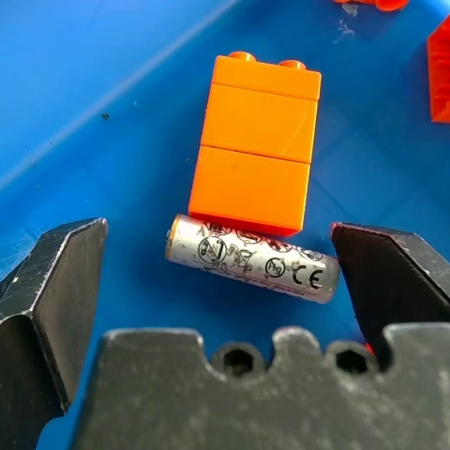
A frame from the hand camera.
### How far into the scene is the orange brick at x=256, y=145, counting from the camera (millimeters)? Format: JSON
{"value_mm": 102}

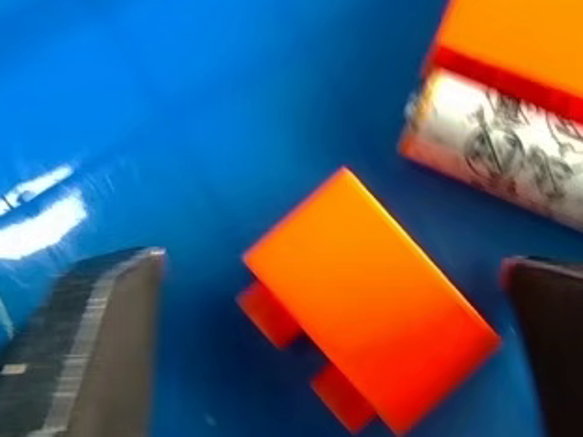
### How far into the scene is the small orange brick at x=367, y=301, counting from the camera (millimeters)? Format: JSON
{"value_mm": 97}

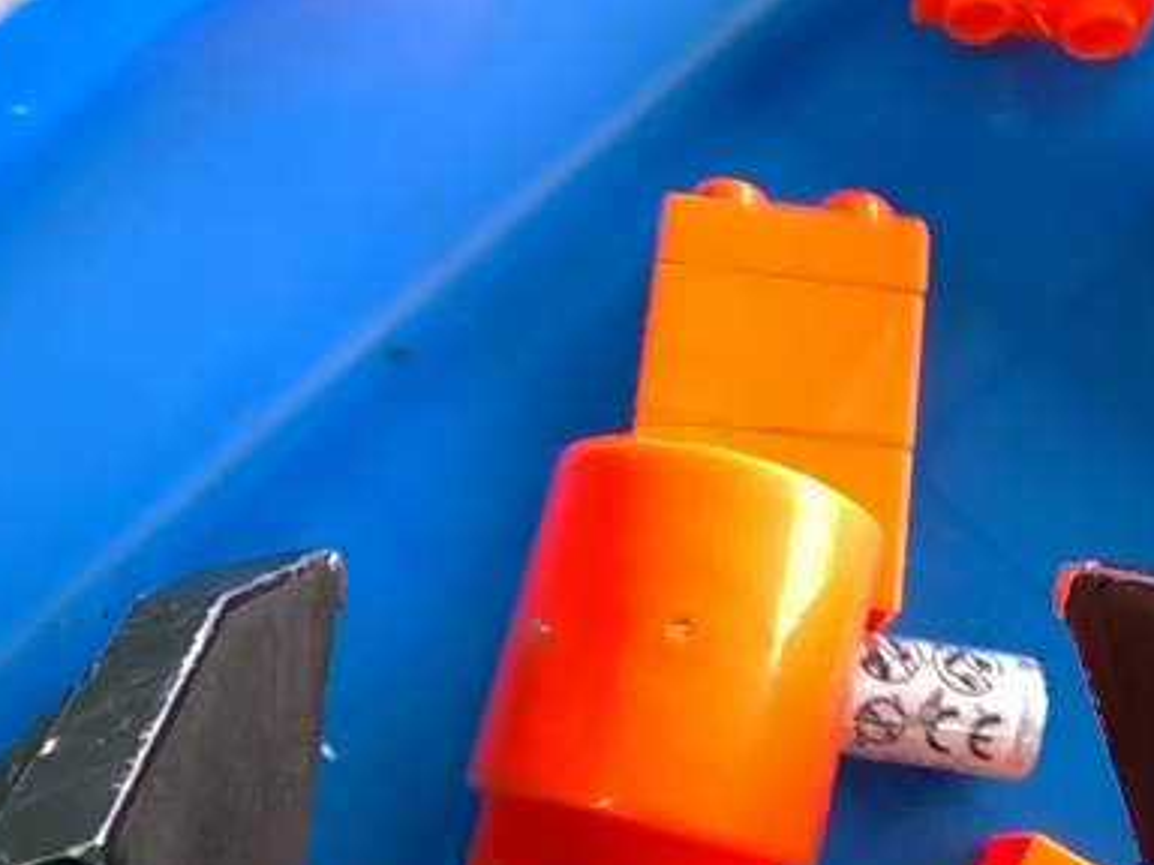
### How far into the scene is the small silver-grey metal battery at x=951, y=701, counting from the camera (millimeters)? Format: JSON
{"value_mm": 125}

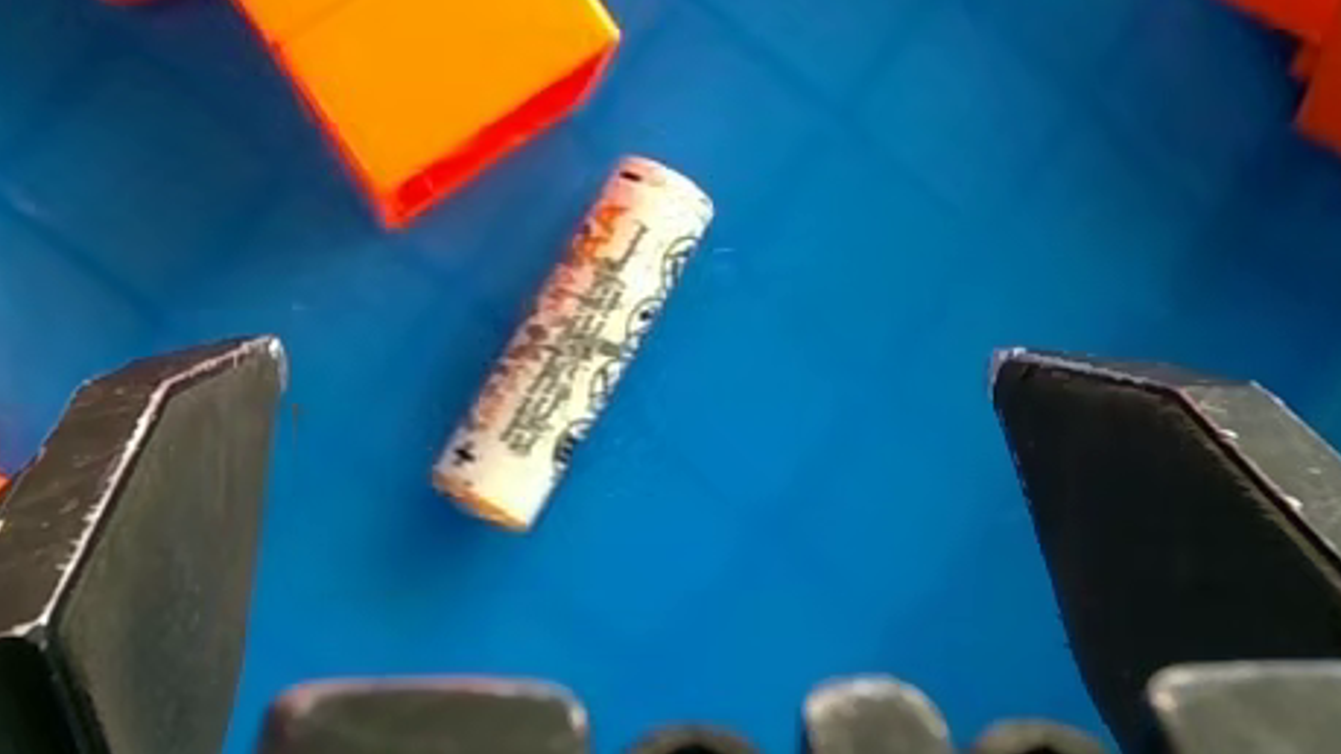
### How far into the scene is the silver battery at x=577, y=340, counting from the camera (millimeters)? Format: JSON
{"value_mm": 140}

